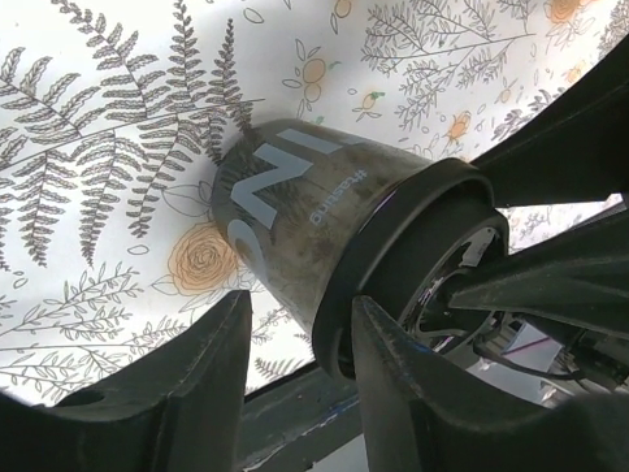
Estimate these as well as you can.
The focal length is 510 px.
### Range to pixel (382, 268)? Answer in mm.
It's about 151 mm away.

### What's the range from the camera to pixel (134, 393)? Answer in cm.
Pixel (134, 393) sits about 7.5 cm away.

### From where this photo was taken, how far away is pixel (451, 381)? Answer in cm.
The depth is 8.3 cm.

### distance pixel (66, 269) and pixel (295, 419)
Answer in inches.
It comes to 9.1 in.

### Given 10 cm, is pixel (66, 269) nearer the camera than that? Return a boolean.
False

